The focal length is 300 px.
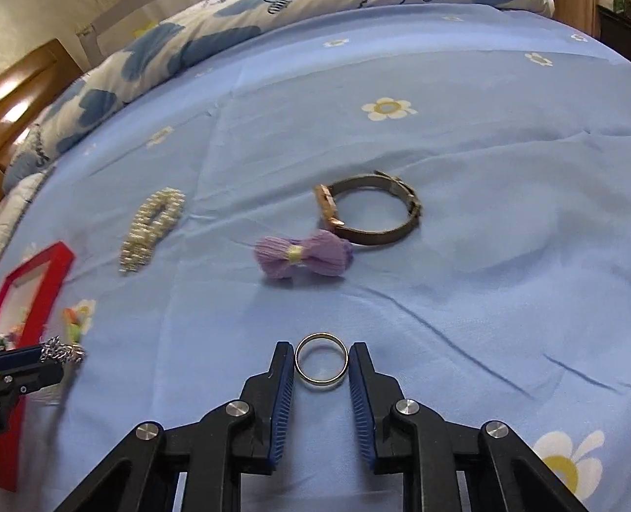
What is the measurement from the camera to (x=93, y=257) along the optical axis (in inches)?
10.05

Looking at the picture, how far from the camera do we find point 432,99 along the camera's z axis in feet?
0.829

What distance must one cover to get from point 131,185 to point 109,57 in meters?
0.837

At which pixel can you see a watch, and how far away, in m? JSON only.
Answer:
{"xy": [369, 209], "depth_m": 0.187}

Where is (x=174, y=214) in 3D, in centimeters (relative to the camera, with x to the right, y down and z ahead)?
(-12.0, -3.7, 23.7)

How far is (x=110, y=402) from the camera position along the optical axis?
14.3 centimetres

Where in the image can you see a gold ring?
[321, 360]

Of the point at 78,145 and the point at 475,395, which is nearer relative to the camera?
the point at 475,395

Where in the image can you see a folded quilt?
(263, 11)

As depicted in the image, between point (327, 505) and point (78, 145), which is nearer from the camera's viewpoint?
point (327, 505)

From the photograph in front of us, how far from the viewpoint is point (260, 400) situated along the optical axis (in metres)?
0.079

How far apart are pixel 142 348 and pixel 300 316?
0.108 m

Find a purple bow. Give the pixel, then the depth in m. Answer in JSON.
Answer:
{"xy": [301, 256], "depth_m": 0.151}

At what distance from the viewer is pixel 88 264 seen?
25.3 centimetres

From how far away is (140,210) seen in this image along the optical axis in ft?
0.836

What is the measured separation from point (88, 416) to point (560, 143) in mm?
413

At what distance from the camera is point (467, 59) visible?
0.309 m

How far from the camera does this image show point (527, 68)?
0.273 metres

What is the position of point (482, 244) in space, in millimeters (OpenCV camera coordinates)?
(90, -7, 146)

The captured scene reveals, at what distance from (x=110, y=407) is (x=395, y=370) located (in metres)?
0.173

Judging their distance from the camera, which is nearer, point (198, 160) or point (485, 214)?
point (485, 214)
